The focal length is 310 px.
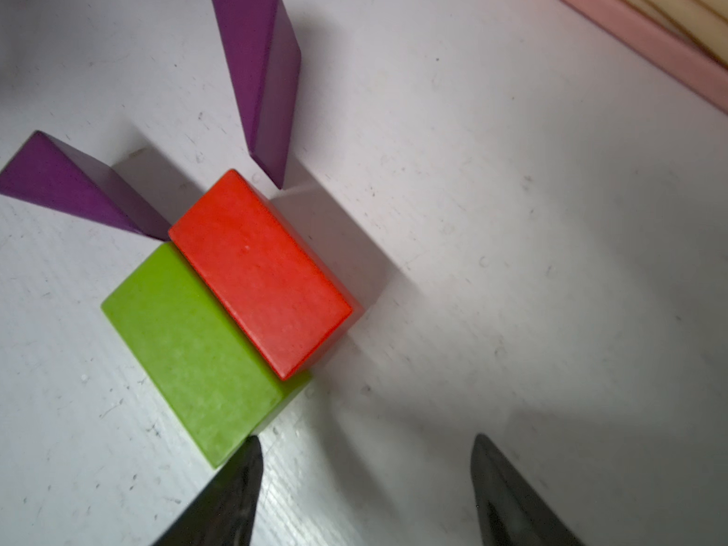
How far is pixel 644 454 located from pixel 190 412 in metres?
0.148

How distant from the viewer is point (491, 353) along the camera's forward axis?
0.114 m

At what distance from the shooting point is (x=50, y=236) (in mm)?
139

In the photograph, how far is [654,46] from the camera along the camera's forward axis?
11.5cm

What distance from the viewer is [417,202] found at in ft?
0.409

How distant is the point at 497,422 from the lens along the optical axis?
0.111m

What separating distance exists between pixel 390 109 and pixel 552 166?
2.67 inches

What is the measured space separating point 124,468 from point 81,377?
3.9 centimetres

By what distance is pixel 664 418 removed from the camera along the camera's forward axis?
10.6 cm

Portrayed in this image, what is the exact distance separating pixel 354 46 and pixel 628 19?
10.4 centimetres

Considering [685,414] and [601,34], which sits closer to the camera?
[685,414]

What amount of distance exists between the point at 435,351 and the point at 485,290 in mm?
28

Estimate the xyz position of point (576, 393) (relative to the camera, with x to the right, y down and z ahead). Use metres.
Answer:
(0.075, 0.039, 0.110)

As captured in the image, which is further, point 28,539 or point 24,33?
point 24,33

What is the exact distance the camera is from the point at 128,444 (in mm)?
124

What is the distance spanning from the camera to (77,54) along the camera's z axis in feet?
0.494

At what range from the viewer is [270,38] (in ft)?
0.357

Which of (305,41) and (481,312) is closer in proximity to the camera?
(481,312)

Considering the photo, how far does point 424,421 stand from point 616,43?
0.520 feet

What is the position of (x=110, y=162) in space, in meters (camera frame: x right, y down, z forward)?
(-0.112, -0.046, 0.141)

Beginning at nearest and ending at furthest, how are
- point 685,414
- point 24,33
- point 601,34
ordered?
1. point 685,414
2. point 601,34
3. point 24,33

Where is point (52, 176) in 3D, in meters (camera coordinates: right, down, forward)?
(-0.107, -0.031, 0.109)

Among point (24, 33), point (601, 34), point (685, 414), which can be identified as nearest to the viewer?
point (685, 414)
